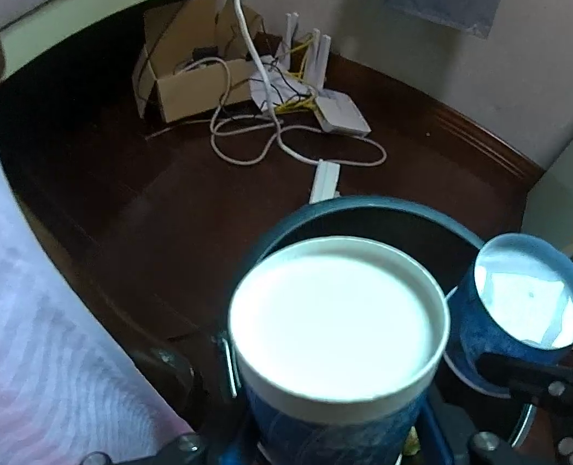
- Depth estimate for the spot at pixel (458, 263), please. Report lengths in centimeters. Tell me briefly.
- The depth of the spot at pixel (458, 263) is 26.0 cm.
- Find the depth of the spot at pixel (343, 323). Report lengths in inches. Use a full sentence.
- Looking through the camera, the spot at pixel (343, 323) is about 2.9 in away.
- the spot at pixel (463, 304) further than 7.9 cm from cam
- yes
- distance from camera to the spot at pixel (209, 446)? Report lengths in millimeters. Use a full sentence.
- The spot at pixel (209, 446) has a depth from the camera of 71 mm.
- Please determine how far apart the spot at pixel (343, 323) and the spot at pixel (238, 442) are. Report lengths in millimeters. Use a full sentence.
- A straight line from the spot at pixel (343, 323) to the spot at pixel (238, 442) would be 44 mm long.
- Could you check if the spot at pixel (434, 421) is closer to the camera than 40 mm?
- no
